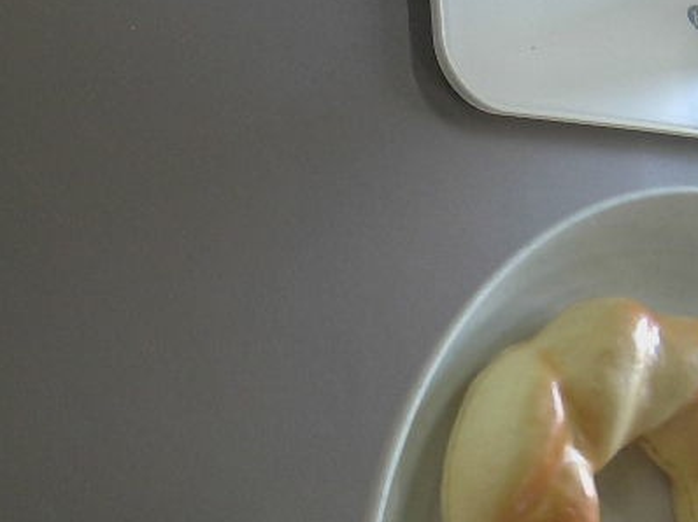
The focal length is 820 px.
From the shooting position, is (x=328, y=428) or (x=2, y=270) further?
(x=328, y=428)

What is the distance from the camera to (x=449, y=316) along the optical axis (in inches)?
14.73

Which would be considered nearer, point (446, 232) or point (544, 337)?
point (544, 337)

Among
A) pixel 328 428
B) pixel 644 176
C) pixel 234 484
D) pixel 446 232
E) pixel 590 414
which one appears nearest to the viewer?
pixel 590 414

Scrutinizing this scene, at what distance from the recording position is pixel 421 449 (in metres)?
0.188

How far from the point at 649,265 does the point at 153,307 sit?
18.3 cm

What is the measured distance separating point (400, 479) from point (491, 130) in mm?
253

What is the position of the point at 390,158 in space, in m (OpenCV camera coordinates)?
(0.019, -0.047, 0.374)

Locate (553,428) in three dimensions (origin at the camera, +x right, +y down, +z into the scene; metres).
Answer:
(0.043, 0.035, 0.170)

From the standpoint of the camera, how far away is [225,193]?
0.334m

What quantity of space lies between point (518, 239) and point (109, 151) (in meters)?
0.197

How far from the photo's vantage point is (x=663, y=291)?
0.217 m

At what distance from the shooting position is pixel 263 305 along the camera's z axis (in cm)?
33.4

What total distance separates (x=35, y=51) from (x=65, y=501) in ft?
0.545

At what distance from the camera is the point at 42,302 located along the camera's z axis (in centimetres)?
29.4

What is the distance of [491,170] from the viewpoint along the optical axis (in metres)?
0.400

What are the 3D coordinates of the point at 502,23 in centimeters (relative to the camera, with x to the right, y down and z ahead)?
(7.7, -11.9, 41.6)

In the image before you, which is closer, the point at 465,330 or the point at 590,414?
the point at 590,414

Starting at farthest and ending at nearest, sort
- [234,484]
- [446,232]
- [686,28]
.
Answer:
[686,28]
[446,232]
[234,484]

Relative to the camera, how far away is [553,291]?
0.677 feet

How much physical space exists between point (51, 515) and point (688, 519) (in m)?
0.208

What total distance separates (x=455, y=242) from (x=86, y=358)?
174mm

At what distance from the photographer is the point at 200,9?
34.3 centimetres
